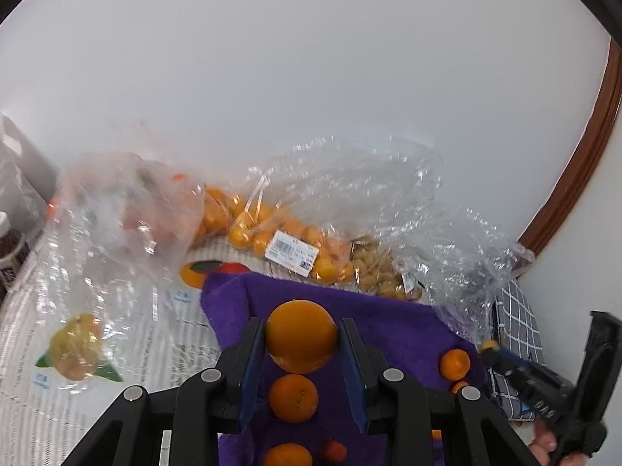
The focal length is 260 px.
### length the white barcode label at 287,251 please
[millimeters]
My estimate is 59 millimeters.

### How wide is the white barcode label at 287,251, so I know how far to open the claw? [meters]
0.038 meters wide.

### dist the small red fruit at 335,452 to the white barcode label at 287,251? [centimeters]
Around 22.7 centimeters.

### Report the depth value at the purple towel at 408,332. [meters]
It's about 0.323 meters away.

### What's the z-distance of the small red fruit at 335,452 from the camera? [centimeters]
Maybe 16.7 centimeters.

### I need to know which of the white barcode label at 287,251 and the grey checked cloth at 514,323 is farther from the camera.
The grey checked cloth is deeper.

